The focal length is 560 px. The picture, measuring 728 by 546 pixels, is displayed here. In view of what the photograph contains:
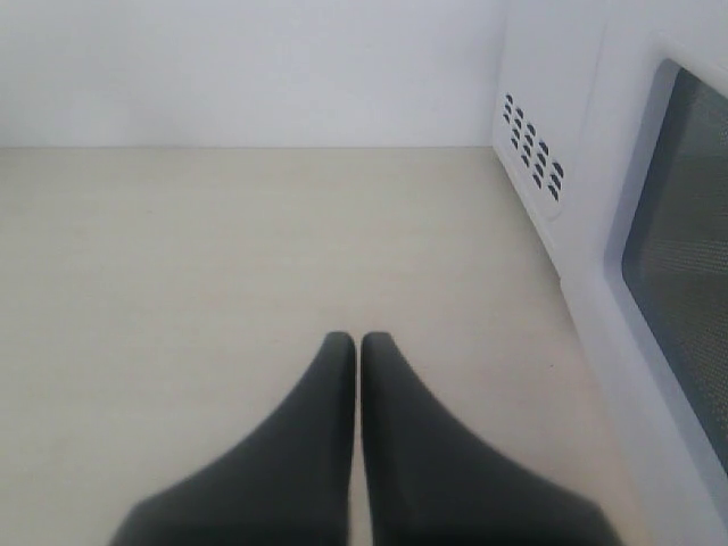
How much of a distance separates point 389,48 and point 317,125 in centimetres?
10.8

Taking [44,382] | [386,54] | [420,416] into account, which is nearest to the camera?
[420,416]

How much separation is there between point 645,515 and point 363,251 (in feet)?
0.844

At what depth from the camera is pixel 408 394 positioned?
3.38 inches

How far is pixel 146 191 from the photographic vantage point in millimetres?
538

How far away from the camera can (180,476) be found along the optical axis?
283 mm

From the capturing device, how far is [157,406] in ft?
1.049

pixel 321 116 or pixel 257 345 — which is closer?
pixel 257 345

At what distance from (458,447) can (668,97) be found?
275 mm

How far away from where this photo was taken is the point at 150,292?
0.407 metres

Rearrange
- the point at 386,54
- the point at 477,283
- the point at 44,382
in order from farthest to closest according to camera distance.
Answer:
the point at 386,54 > the point at 477,283 > the point at 44,382

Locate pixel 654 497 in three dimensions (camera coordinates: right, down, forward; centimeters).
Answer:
(14.0, 11.9, 27.0)

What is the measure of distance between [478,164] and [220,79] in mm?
277

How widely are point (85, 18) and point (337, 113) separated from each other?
0.821 feet

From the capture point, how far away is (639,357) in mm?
296

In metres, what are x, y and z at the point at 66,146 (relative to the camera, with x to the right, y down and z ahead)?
(-0.319, -0.110, 0.611)

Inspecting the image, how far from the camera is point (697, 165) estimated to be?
0.260 m

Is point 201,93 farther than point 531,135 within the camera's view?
Yes

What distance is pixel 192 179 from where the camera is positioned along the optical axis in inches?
21.97

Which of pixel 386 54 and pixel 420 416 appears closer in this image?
pixel 420 416

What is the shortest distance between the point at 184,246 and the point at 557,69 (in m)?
0.319

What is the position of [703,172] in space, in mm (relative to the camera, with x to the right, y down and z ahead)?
(155, -34, 256)

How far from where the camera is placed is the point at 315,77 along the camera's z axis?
0.564 metres
